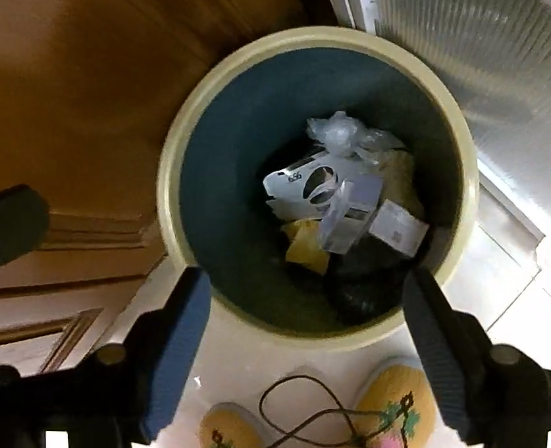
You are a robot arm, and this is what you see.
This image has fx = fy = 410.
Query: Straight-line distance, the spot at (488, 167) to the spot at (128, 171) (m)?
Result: Approximately 0.328m
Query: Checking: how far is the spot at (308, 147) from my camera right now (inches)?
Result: Approximately 17.9in
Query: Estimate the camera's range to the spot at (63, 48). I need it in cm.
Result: Approximately 19.4cm
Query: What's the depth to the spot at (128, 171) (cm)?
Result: Approximately 33.6cm
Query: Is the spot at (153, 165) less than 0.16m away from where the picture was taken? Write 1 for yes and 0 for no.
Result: 0
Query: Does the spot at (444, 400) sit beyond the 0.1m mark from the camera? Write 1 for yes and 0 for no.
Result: 0
